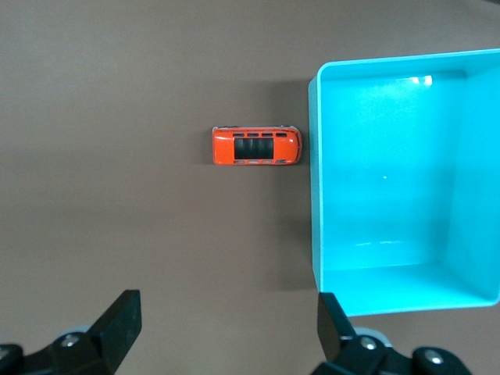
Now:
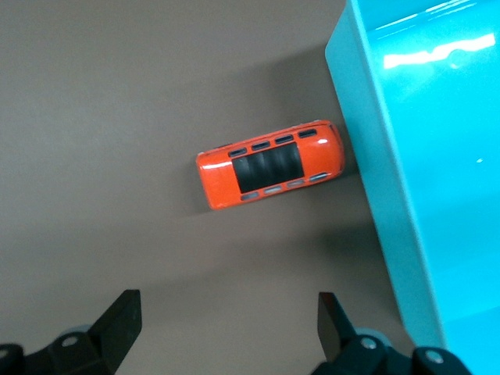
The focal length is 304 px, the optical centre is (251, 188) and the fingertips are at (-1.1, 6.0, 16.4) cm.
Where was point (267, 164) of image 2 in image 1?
[254, 146]
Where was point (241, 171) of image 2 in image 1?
[237, 146]
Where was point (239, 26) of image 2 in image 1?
[260, 54]
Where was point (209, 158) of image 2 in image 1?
[221, 133]
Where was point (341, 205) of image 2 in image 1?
[293, 182]
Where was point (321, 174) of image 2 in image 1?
[283, 160]
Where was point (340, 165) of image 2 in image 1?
[295, 157]
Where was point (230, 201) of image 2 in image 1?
[226, 162]
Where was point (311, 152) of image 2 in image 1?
[280, 146]
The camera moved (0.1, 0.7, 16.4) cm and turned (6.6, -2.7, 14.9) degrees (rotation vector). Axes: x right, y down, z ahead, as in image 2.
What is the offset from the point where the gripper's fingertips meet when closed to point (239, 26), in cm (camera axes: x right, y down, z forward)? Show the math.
In image 1: (260, 54)
Lens distortion: small
Corrected for the turn = (260, 54) rotated by (-6.6, 2.7, -14.9) degrees = (245, 94)
Shift in y = 94 - 26 = 68 px
Pixels from centre = 94 - 188 = -94 px
Depth = (focal length * move down - pixels from centre * move ahead) / shift = (304 * 0.7 - (-94) * 16.4) / 68 = (212.8 - (-1541.6)) / 68 = 1754.4 / 68 = 25.8 cm
Right of the camera = (x - centre x) * depth / focal length = (239 - 251) * 25.8 / 304 = -1.0 cm
Down from the camera = (y - centre y) * depth / focal length = (26 - 188) * 25.8 / 304 = -13.7 cm
From the fingertips = (right, down, depth) - fingertips = (-1.0, -13.7, 25.8) - (-1.1, 6.0, 16.4) = (0.1, -19.7, 9.4) cm
Is that point where the fingertips would close? no
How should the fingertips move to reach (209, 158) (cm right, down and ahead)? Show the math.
In image 1: (221, 133)
Lens distortion: small, but the point shifts too little to triangulate reliably
Estimated depth ≈ 23.4 cm
Right of the camera = (x - centre x) * depth / focal length = (209 - 251) * 23.4 / 304 = -3.2 cm
Down from the camera = (y - centre y) * depth / focal length = (158 - 188) * 23.4 / 304 = -2.3 cm
From the fingertips = (right, down, depth) - fingertips = (-3.2, -2.3, 23.4) - (-1.1, 6.0, 16.4) = (-2.1, -8.3, 7.0) cm
Is that point where the fingertips would close? no
